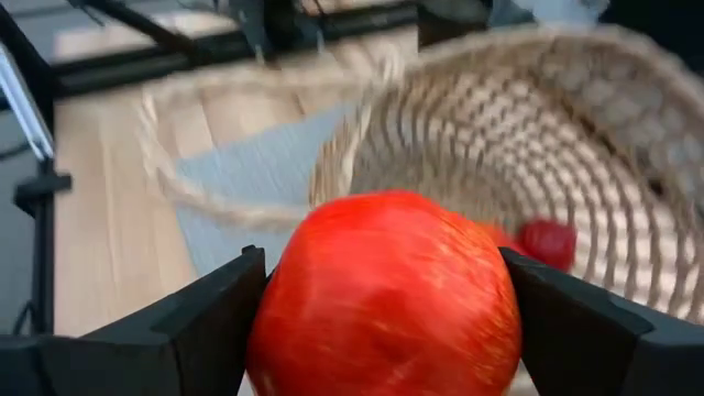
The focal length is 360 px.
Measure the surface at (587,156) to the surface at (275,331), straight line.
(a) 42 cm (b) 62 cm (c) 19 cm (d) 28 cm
(a) 42 cm
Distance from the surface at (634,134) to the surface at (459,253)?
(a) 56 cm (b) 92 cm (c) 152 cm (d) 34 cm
(d) 34 cm
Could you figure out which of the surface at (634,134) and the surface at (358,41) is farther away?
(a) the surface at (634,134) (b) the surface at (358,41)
(b) the surface at (358,41)
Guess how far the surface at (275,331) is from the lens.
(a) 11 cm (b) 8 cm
(b) 8 cm
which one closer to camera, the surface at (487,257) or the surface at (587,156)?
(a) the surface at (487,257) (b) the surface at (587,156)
(a) the surface at (487,257)
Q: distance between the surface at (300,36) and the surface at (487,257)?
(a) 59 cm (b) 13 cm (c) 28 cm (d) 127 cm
(a) 59 cm
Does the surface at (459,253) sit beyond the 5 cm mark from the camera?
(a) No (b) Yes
(b) Yes
